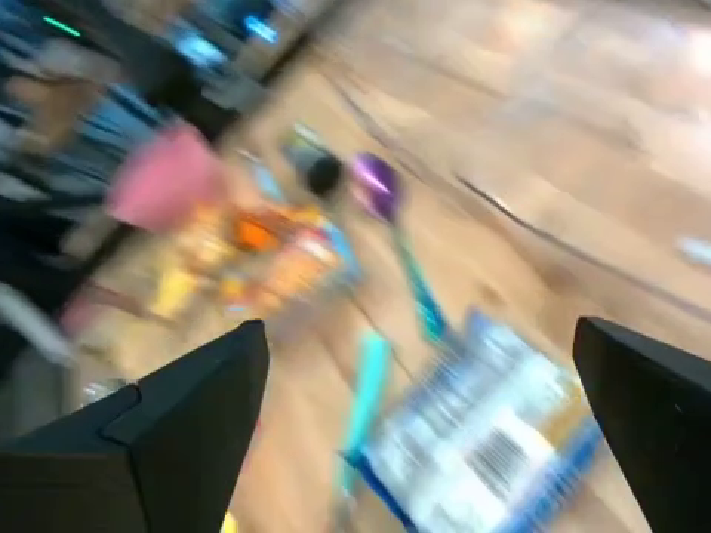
more distant: the spot at (x=571, y=77) or the spot at (x=61, y=444) = spot at (x=571, y=77)
depth to the spot at (x=162, y=332) (cm) = 56.7
the spot at (x=550, y=311)–the spot at (x=571, y=77) distance (cm) = 20.9
Distance (the spot at (x=489, y=27), the spot at (x=61, y=444)) (cm) = 52.8
